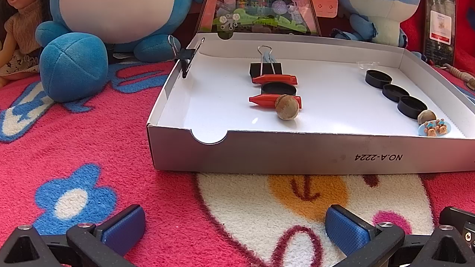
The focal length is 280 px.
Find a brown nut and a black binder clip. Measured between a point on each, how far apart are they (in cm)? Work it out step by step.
Brown nut: pixel (287, 107), depth ≈ 21.8 cm
Black binder clip: pixel (266, 68), depth ≈ 28.5 cm
Difference in the image plane ≈ 5.1 cm
Depth difference = 28.5 − 21.8 = 6.7 cm
Total distance = √(difference in the image plane² + depth difference²) = √(5.1² + 6.7²) = 8.4 cm
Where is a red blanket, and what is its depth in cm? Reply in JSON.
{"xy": [52, 138], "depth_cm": 20.2}
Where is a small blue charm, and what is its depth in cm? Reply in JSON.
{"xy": [433, 128], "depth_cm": 21.1}
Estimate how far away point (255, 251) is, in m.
0.134
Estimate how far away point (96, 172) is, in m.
0.175
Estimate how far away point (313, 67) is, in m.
0.328
